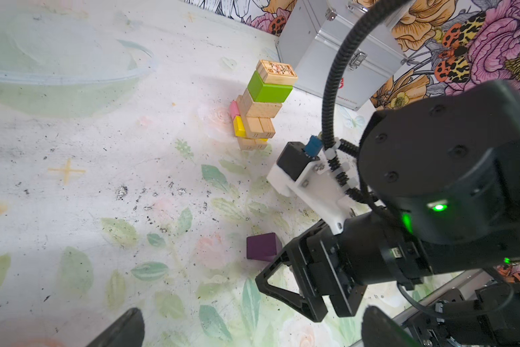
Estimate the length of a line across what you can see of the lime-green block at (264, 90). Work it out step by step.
Real size ~ 6.3 cm
Endpoints: (248, 83), (285, 99)
Apparent size = sqrt((285 - 248)**2 + (99 - 83)**2) = 40 px
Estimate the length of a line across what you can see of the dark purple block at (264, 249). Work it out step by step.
Real size ~ 3.3 cm
Endpoints: (264, 234), (264, 260)
Apparent size = 260 - 234 = 26 px
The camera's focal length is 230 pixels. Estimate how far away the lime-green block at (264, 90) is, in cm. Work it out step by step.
Distance = focal length * real size / apparent size = 230 * 6.3 / 40 = 36.2 cm
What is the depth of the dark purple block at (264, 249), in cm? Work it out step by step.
Distance = focal length * real size / apparent size = 230 * 3.3 / 26 = 29.2 cm
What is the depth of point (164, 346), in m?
0.224
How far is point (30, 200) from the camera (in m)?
0.229
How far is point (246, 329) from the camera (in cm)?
26.5
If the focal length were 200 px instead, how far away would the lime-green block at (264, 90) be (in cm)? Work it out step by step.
Distance = focal length * real size / apparent size = 200 * 6.3 / 40 = 31.5 cm
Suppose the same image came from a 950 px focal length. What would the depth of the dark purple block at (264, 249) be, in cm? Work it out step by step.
Distance = focal length * real size / apparent size = 950 * 3.3 / 26 = 120.6 cm
